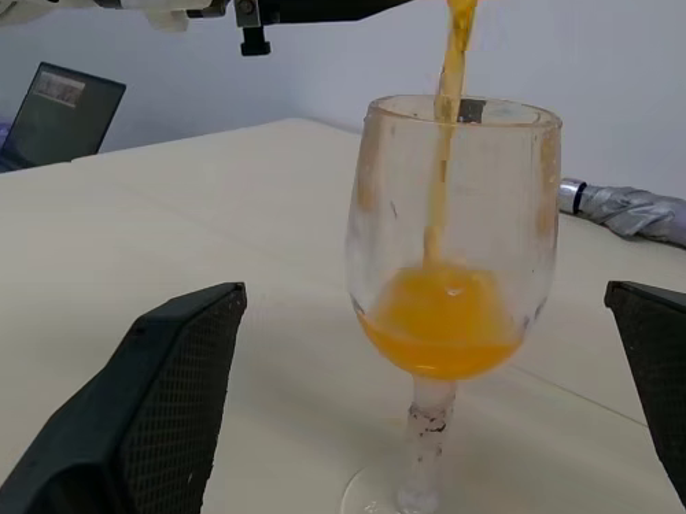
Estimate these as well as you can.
The camera is separated from the point at (x=190, y=222) by twenty-one inches.
The range from the camera to the point at (x=279, y=458) is ten inches.
Looking through the camera, the point at (x=324, y=117) is about thirty-five inches away.
The camera is separated from the point at (x=479, y=457) by ten inches.
The distance from the point at (x=563, y=442) to the point at (x=190, y=222) is fifteen inches.
